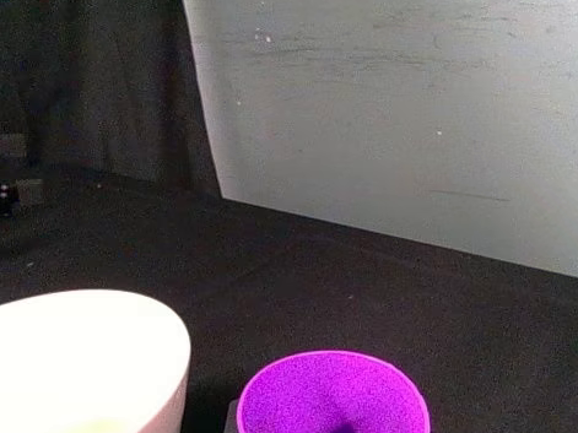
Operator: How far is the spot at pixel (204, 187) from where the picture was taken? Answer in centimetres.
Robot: roughly 91.4 centimetres
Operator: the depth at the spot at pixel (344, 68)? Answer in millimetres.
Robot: roughly 774 millimetres
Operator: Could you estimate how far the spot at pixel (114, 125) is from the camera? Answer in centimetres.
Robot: roughly 90.9 centimetres
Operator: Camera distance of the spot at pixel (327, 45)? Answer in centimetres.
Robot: roughly 78.0 centimetres
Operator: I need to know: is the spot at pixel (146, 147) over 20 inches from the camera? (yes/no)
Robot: yes
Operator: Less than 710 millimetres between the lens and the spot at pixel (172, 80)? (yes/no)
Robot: no
